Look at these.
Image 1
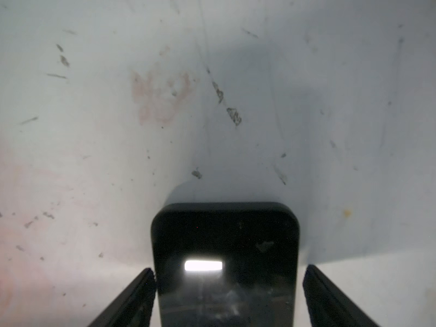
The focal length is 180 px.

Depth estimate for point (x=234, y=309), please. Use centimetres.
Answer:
9.8
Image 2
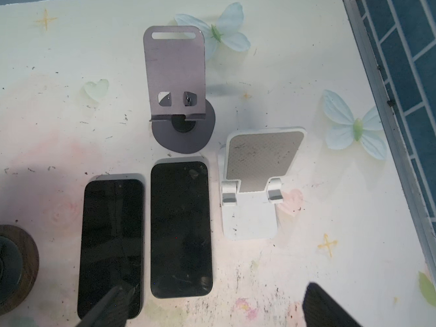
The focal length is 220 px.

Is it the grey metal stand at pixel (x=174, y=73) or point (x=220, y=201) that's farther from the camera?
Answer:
point (x=220, y=201)
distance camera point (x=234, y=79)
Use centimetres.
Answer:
32.7
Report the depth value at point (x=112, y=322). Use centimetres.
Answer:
7.9
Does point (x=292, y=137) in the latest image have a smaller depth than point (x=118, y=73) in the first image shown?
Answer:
No.
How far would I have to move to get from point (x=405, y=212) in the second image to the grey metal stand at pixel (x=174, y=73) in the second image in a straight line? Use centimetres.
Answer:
33.5
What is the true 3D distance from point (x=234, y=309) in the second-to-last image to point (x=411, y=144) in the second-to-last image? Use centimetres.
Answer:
12.1
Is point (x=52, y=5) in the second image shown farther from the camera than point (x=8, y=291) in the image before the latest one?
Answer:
Yes.
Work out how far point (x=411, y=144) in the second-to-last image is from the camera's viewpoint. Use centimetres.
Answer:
8.8
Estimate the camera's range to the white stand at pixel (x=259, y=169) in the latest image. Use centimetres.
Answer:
21.8
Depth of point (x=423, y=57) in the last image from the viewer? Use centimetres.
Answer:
33.6
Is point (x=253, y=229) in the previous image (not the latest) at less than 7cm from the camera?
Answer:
No.
